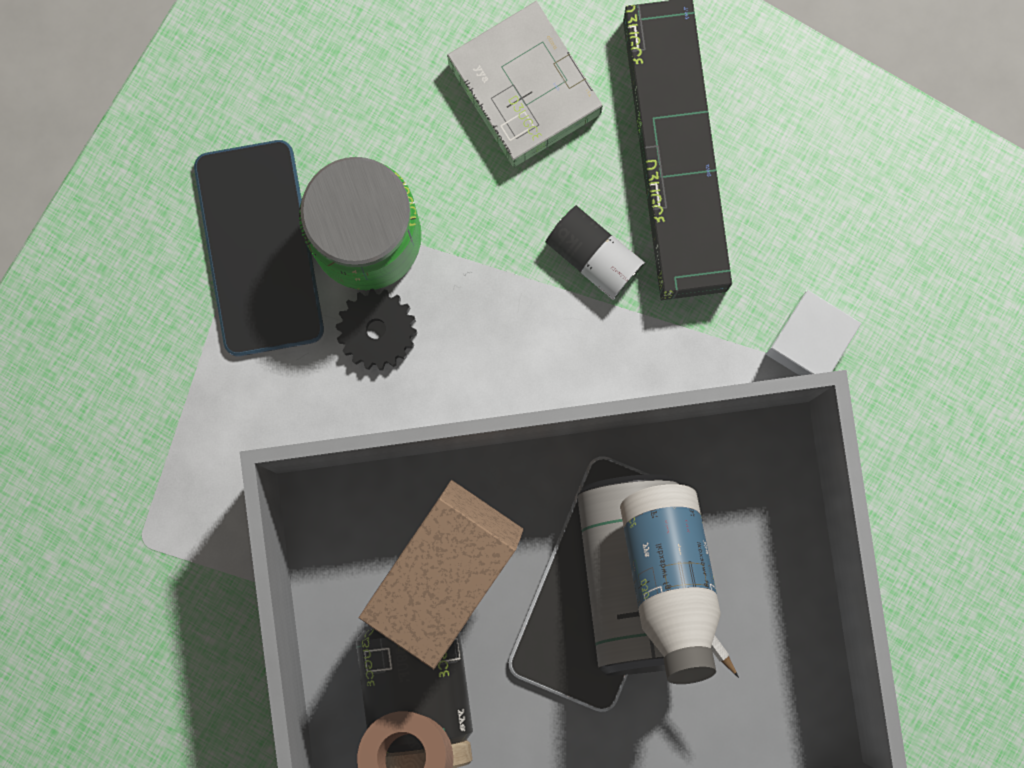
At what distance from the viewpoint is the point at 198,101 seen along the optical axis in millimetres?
1410

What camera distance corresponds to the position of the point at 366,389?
1.389 m

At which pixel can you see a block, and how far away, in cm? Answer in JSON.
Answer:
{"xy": [813, 336], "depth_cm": 135.6}

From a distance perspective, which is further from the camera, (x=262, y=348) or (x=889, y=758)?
(x=262, y=348)

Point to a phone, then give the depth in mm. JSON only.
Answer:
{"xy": [258, 248], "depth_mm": 1391}

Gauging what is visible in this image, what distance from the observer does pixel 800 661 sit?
1.367 meters

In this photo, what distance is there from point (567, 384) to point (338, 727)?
27.7cm

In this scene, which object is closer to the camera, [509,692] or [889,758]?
[889,758]

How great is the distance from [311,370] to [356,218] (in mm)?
138

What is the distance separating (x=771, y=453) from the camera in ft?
4.530

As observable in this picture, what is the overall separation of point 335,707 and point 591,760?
174mm

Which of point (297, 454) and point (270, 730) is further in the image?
point (270, 730)

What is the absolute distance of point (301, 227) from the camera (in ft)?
4.324

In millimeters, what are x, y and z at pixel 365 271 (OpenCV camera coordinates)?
(-94, -72, 1315)

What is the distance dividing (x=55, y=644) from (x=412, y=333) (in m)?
0.318

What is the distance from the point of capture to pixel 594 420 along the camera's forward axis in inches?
50.86

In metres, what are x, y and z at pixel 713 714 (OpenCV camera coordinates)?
(0.135, 0.221, 1.364)

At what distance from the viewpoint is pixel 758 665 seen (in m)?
1.367

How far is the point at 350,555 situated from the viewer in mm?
1375
